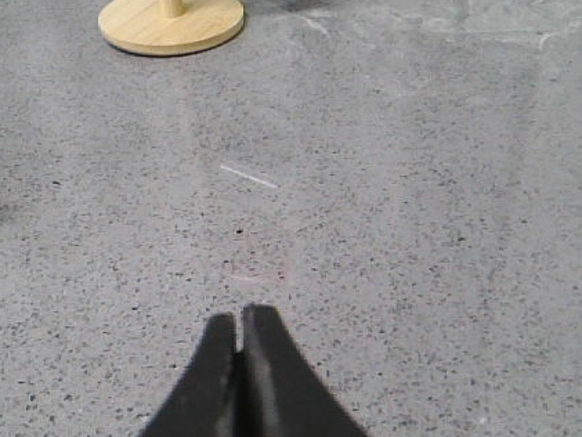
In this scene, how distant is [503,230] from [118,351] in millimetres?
203

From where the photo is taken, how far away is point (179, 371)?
0.965 feet

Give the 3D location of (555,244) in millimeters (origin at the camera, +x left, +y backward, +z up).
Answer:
(-131, -355, -12)

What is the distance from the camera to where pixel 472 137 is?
0.434 meters

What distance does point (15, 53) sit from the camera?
0.556 m

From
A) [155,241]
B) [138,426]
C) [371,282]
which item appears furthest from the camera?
[155,241]

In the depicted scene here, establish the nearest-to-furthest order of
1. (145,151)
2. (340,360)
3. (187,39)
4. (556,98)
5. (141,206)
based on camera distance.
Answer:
(340,360)
(141,206)
(145,151)
(556,98)
(187,39)

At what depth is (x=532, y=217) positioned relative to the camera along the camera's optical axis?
1.216 feet

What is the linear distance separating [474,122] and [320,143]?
101mm

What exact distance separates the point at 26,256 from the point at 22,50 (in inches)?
10.96

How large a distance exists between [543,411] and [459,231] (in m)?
0.109

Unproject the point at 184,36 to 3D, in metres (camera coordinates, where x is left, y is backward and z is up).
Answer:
(0.086, -0.542, 0.148)

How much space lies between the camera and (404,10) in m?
0.597

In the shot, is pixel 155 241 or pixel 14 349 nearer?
pixel 14 349

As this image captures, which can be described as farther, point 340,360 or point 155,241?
point 155,241

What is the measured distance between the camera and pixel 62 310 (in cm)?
32.3

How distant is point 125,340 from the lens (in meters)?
0.307

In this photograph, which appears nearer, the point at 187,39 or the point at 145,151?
the point at 145,151

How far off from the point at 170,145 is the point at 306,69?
0.136m

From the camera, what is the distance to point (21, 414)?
27.8 cm

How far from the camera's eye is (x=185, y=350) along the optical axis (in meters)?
0.303

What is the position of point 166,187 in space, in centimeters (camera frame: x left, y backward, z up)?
(7.4, -39.9, 1.8)

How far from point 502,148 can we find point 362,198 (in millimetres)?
100
